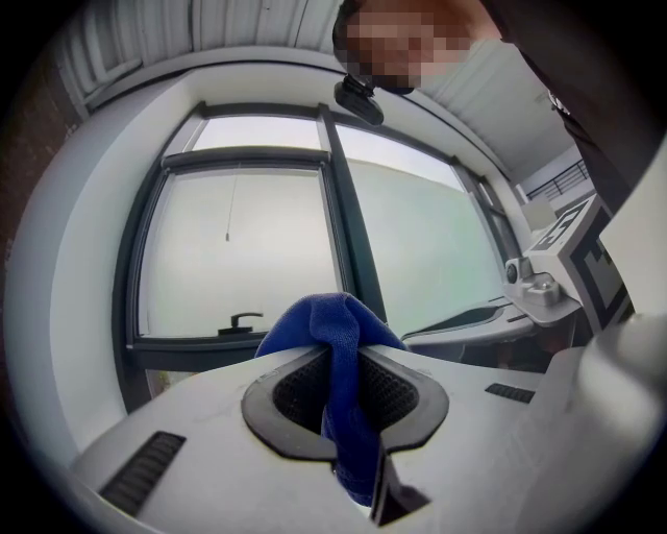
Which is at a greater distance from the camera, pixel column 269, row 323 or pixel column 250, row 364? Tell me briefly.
Pixel column 269, row 323, I'd say.

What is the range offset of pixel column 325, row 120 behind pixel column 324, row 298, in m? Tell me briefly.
That's about 0.608 metres.

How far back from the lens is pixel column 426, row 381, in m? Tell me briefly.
Its depth is about 0.049 metres.

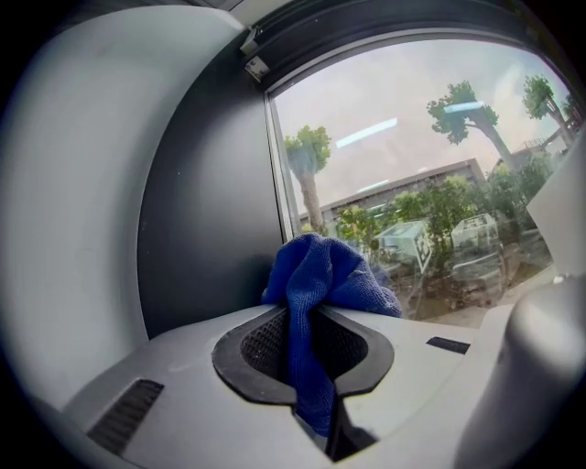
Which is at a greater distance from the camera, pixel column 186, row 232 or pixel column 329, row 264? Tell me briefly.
Pixel column 329, row 264, I'd say.

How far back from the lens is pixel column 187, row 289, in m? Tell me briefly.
Its depth is about 0.066 metres.

